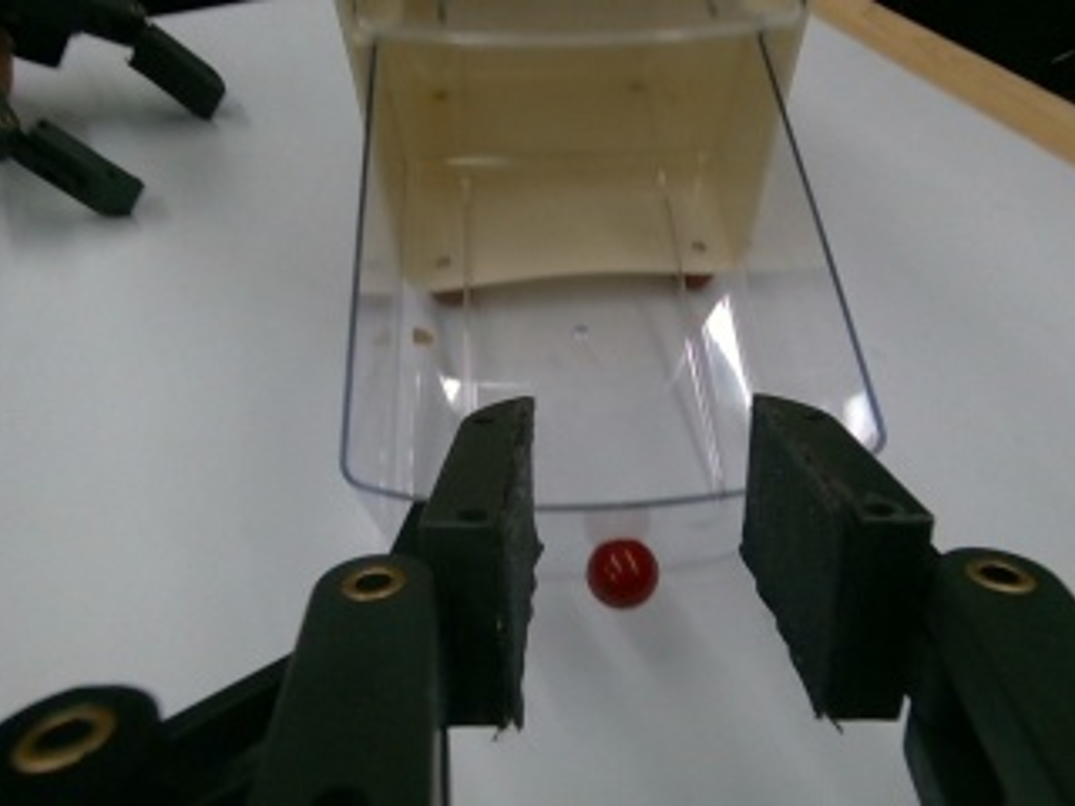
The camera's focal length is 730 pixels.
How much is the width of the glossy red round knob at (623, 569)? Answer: 1.6 cm
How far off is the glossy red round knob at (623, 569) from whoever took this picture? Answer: 16.7 cm
